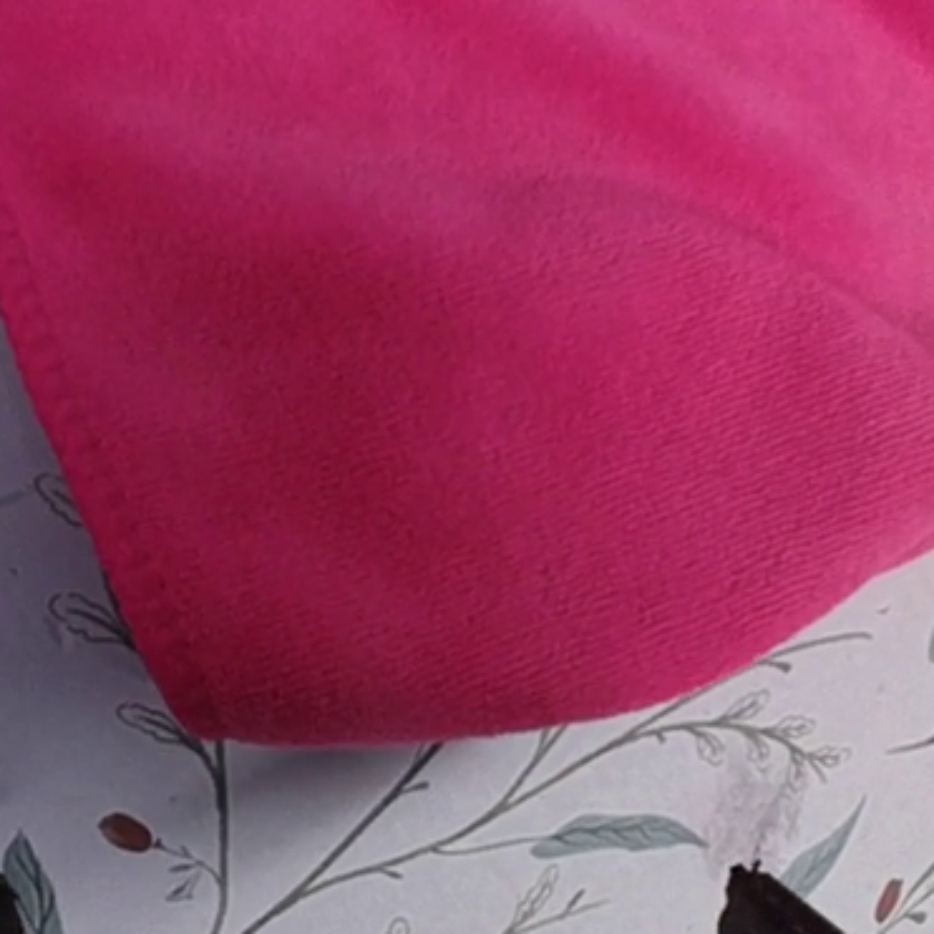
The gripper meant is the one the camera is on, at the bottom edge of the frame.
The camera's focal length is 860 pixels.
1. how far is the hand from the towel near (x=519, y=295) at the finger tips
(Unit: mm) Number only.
81
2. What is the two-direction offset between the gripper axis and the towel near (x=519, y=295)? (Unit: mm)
right: 19, up: 64
